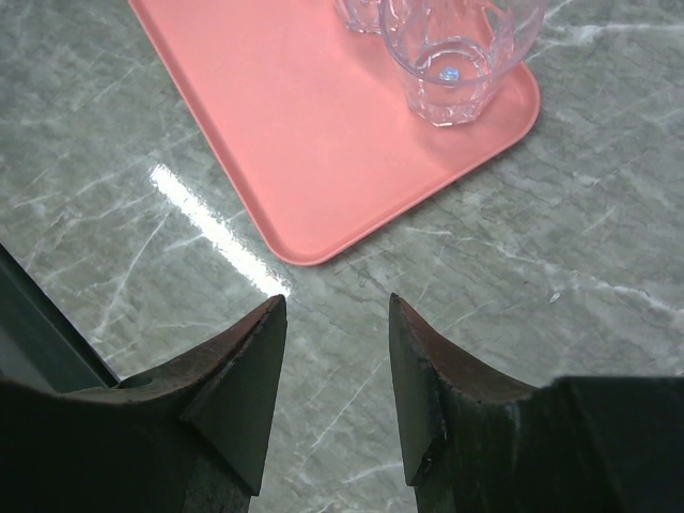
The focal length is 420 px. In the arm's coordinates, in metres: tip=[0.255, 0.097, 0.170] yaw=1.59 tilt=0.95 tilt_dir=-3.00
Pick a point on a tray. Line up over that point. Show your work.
Tray: at (293, 96)
Where the gripper would land: (382, 293)
Error right in the image ~ -0.067 m
Error up in the image ~ 0.150 m
Image right, in the arm's axes = (cos(yaw), sin(yaw)) = (cos(1.59), sin(1.59)) = (-0.019, 1.000)
Image up, in the arm's axes = (-sin(yaw), cos(yaw)) = (-1.000, -0.019)
Move = error right * image right + error up * image up = -0.067 * (-0.019, 1.000) + 0.150 * (-1.000, -0.019) = (-0.149, -0.070) m
Goal = tip + move = (0.255, 0.097) + (-0.149, -0.070) = (0.106, 0.027) m
Distance to move = sqrt((-0.149)**2 + (-0.070)**2) = 0.165 m
Lined up to begin with (within 0.02 m)? 0.165 >= 0.02, so no
